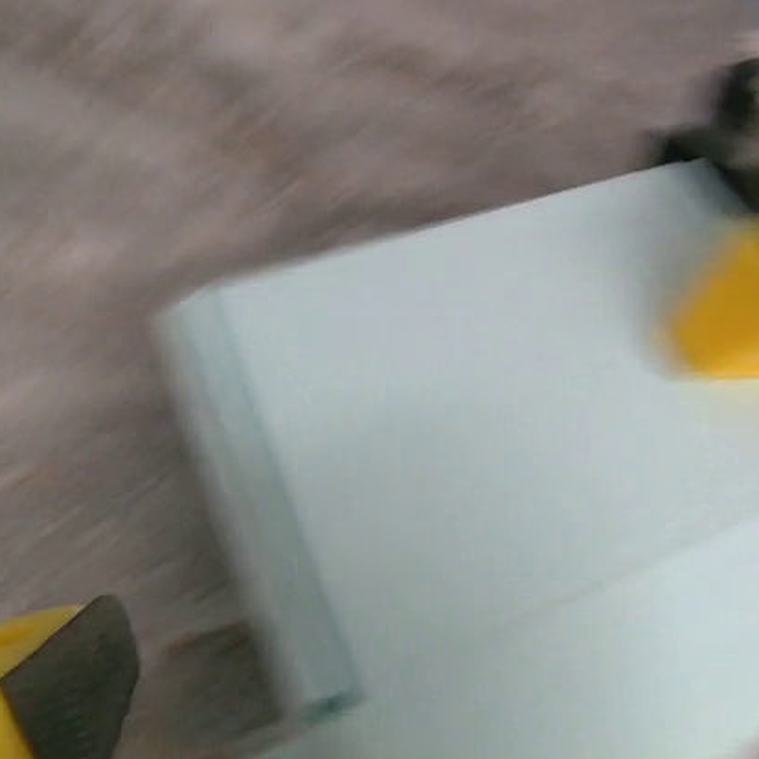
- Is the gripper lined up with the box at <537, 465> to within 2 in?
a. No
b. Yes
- b
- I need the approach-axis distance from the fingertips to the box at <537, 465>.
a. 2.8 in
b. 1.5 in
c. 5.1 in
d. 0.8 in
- a
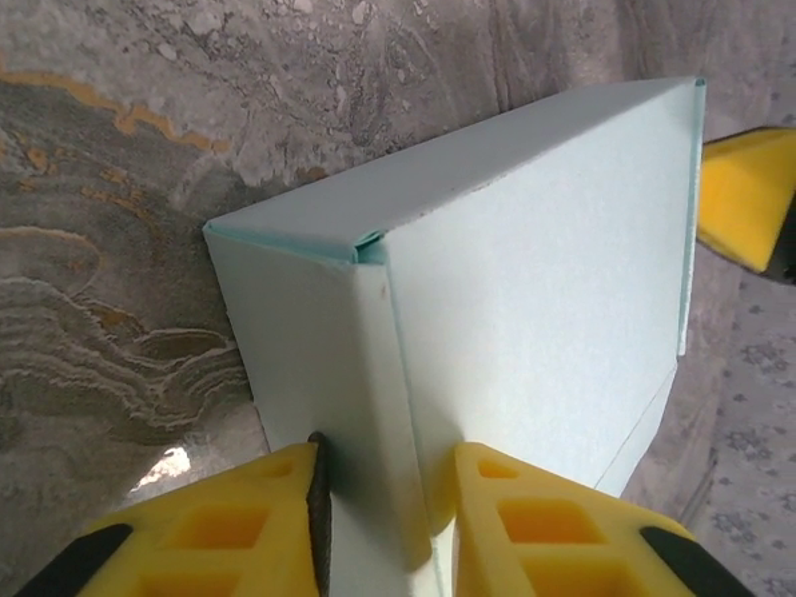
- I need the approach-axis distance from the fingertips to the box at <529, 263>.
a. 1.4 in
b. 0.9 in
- b
